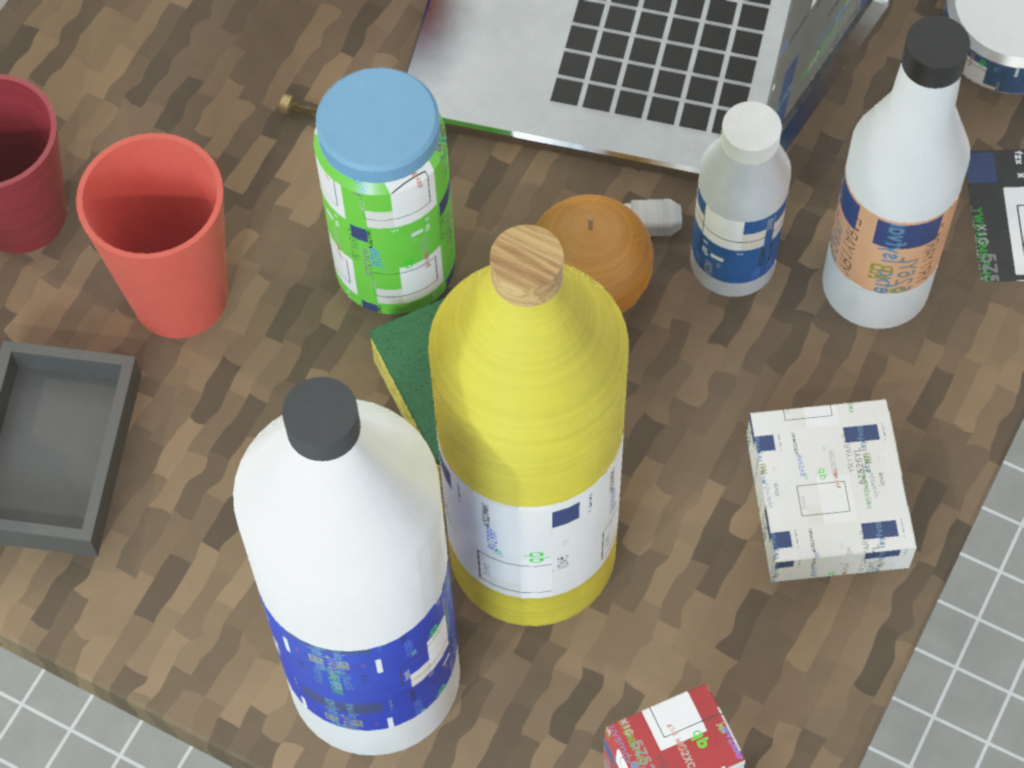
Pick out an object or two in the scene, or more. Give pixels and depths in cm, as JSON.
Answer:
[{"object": "bottle", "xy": [901, 184], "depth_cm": 113.6}]

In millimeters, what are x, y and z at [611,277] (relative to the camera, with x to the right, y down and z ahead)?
(53, -57, 1220)

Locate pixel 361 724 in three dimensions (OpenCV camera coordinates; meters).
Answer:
(-0.074, 0.166, 1.115)

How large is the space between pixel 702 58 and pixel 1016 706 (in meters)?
0.871

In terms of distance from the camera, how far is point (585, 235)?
48.01 inches

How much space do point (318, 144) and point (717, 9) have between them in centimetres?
30.2

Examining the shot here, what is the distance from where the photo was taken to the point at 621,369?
0.992m

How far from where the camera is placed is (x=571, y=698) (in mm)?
1171

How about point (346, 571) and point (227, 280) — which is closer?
point (346, 571)

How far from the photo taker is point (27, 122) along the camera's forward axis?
1270mm

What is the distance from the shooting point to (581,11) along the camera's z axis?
134.7 cm

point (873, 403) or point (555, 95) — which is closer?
point (873, 403)

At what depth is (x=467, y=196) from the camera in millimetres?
1307

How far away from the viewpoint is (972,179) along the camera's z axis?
1305 millimetres

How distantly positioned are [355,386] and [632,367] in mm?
153

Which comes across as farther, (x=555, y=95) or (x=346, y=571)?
(x=555, y=95)

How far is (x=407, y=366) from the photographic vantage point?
1.219 m

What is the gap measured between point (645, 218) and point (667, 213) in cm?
1.3
